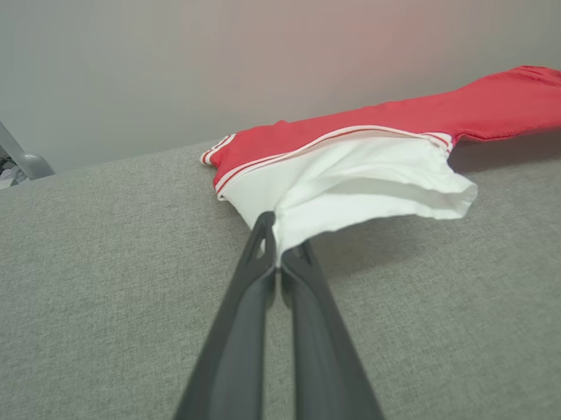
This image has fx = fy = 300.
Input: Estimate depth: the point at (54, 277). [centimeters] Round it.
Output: 19 cm.
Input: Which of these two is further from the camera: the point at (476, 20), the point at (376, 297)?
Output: The point at (476, 20).
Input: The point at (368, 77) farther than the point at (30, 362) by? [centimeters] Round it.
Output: 36 cm.
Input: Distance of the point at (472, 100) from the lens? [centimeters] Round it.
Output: 23 cm.
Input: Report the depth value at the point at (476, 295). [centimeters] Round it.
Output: 17 cm.
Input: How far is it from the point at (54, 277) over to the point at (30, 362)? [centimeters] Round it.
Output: 6 cm.
